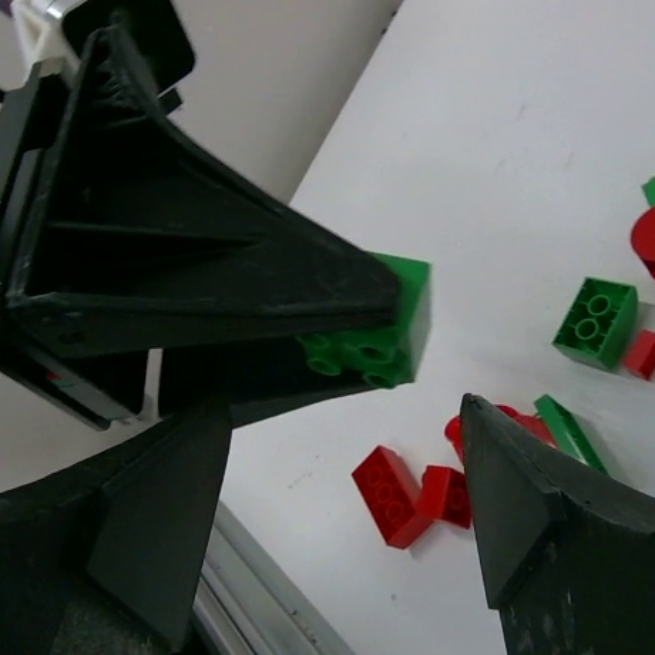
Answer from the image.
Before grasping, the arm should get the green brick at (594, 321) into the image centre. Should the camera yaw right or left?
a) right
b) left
a
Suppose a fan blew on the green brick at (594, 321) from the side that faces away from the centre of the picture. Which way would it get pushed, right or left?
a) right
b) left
b
